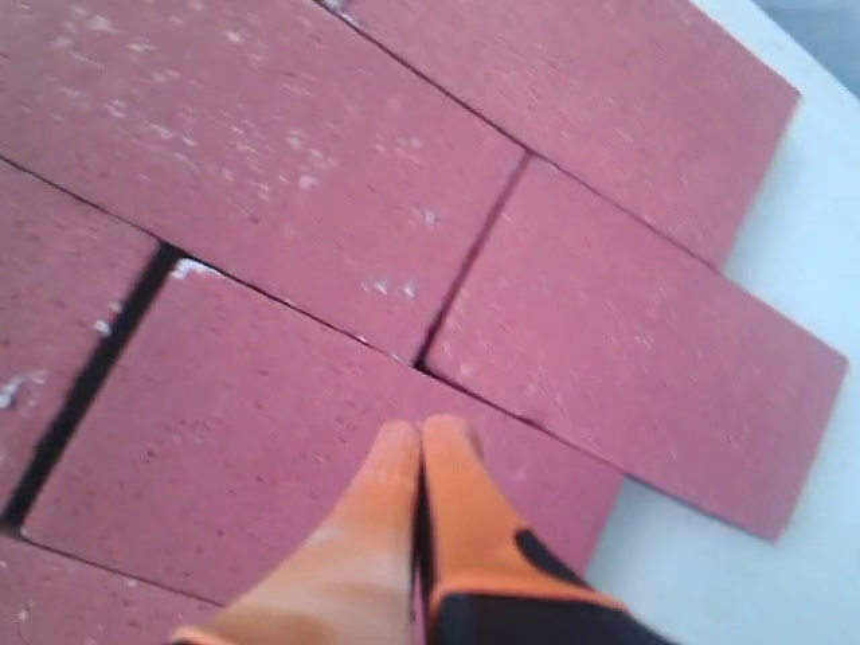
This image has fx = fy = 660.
Prompt: i need the depth for the brick at (583, 325)
Options: 12.2 inches | 21.3 inches
Response: 12.2 inches

Prompt: Tell me how wide the brick at (583, 325) is.
Options: 0.5 inches | 1.1 inches | 4.3 inches | 2.1 inches
Response: 4.3 inches

